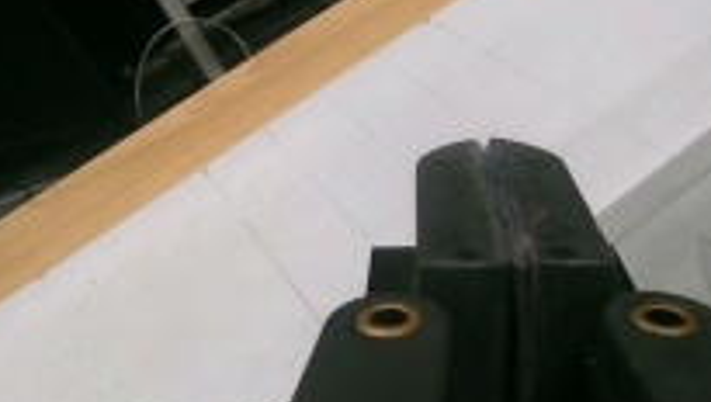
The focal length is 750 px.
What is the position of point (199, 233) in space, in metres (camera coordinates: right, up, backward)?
(-0.060, -0.013, -0.303)

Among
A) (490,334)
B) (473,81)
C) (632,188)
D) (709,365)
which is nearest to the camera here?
(709,365)

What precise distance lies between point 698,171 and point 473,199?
0.152m

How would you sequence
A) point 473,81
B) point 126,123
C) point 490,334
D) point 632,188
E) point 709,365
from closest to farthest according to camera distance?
1. point 709,365
2. point 490,334
3. point 632,188
4. point 473,81
5. point 126,123

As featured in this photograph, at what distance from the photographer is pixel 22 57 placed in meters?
1.538

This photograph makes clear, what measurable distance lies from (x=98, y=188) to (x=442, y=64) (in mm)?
187

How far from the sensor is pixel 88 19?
1.539m

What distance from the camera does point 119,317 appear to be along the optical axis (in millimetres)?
285

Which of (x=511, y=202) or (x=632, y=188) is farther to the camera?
(x=632, y=188)

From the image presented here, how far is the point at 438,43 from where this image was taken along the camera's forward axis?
0.334 m

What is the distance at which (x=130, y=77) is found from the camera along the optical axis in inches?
64.86

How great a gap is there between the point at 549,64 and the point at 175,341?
0.175 meters

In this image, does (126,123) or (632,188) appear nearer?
(632,188)

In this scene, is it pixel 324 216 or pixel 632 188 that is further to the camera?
pixel 324 216

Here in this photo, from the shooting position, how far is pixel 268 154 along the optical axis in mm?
323

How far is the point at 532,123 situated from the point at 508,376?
0.638ft

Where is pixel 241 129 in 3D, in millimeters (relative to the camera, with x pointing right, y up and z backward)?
(-55, 34, -382)

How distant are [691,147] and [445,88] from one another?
0.350 feet

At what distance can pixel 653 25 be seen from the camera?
11.26 inches

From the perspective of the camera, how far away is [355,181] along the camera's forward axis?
28.9 centimetres

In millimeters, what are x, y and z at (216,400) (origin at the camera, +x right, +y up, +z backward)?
(-43, -63, -239)

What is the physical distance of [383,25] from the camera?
1.319 feet

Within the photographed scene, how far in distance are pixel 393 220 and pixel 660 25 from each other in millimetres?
130
